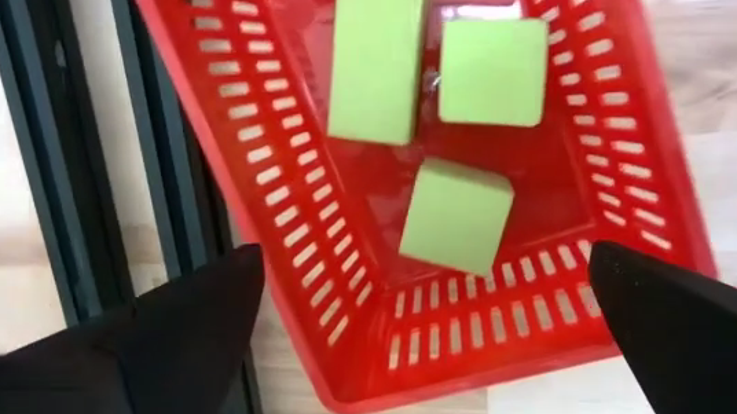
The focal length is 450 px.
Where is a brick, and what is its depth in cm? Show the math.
Pixel: (380, 28)
Edges: (333, 43), (421, 51)
Apparent span = sqrt((421 - 333)^2 + (51 - 43)^2) = 88 px
Actual span: about 2.8 cm
Distance from the camera = focal length * actual span / apparent span = 450 * 2.8 / 88 = 14.3 cm
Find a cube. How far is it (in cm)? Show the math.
Pixel: (492, 69)
Edges: (440, 68), (544, 73)
Apparent span = sqrt((544 - 440)^2 + (73 - 68)^2) = 104 px
Actual span: about 2.9 cm
Distance from the camera = focal length * actual span / apparent span = 450 * 2.9 / 104 = 12.5 cm
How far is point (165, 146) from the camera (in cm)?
16.9
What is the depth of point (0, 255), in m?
0.211
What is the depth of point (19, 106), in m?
0.169
